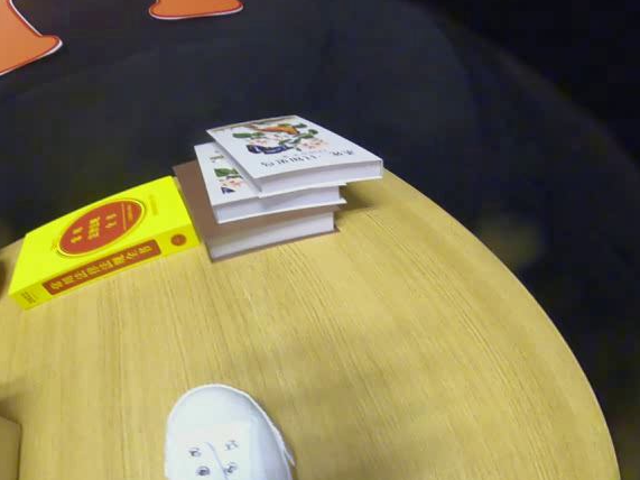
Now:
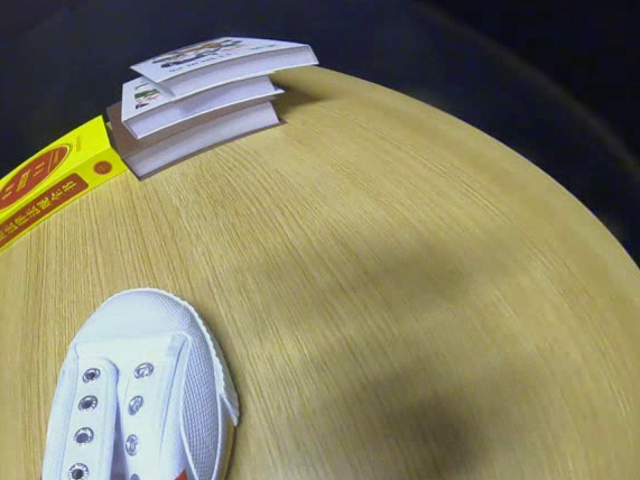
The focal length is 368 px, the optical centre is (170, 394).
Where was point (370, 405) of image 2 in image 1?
[378, 471]
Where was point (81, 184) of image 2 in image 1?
[155, 250]
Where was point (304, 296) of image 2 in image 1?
[343, 395]
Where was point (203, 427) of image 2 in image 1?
[278, 476]
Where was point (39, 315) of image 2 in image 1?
[117, 368]
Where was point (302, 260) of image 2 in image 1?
[343, 367]
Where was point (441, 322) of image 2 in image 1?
[427, 421]
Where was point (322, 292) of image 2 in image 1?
[355, 393]
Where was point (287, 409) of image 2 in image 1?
[327, 470]
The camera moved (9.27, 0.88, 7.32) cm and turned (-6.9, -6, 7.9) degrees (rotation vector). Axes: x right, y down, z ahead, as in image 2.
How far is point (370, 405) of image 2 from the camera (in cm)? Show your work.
Match in image 1: (378, 471)
Lens distortion: too large to triangulate
Depth by eye ≈ 15.0 cm
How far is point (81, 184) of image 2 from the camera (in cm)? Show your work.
Match in image 1: (155, 250)
Lens distortion: too large to triangulate
Depth by eye ≈ 34.2 cm
